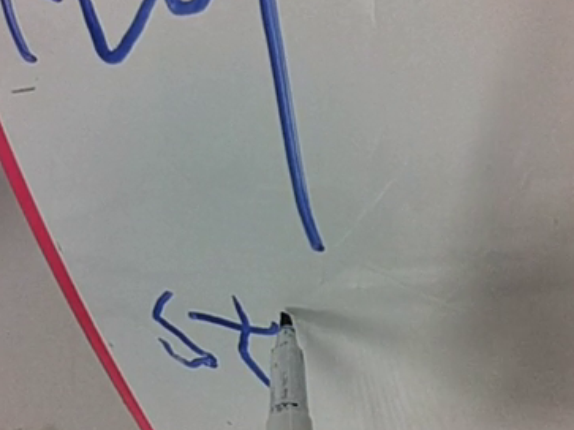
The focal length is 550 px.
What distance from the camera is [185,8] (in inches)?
4.31

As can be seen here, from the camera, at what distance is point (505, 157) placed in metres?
0.106

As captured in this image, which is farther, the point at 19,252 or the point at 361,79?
the point at 19,252

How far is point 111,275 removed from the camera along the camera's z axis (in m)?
0.164

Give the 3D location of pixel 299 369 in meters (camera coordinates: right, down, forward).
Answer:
(0.003, 0.037, 0.128)

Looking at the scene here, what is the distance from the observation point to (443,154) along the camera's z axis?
4.35 inches

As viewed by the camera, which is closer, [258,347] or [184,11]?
[184,11]

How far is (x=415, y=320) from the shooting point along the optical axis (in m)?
0.137

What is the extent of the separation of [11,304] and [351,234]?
0.312 meters

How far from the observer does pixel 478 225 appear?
11.7 cm

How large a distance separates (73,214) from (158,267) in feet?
0.101

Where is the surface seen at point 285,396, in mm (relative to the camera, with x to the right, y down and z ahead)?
(0, 41, 119)

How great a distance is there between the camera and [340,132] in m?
0.115

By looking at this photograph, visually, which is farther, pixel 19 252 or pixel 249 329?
pixel 19 252

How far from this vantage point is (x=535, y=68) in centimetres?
9.4

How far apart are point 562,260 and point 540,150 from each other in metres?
0.029

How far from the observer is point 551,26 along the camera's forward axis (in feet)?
0.292

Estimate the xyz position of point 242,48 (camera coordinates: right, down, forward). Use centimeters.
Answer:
(-0.9, -3.5, 11.1)

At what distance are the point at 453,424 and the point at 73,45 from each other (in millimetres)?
152

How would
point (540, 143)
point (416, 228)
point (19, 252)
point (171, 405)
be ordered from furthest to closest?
point (19, 252)
point (171, 405)
point (416, 228)
point (540, 143)

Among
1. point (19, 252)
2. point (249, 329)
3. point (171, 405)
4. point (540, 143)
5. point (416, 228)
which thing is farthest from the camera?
point (19, 252)

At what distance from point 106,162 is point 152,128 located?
0.020m

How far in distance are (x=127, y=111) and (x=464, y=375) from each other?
0.374 feet
